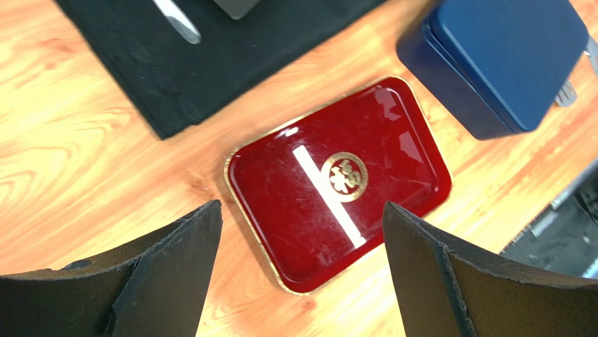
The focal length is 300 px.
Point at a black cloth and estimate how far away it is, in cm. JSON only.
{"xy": [181, 78], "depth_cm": 29.5}
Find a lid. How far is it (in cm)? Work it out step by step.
Location: (352, 157)
Opposite edges: (307, 114), (375, 246)
Span in the image = √((375 - 307)² + (246 - 114)²) = 148 px
Actual span ≈ 16.9 cm
Depth = focal length × actual span / span in the image = 300 × 16.9 / 148 = 34.3 cm
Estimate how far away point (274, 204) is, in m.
0.323
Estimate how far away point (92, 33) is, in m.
0.278
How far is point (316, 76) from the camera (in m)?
0.346
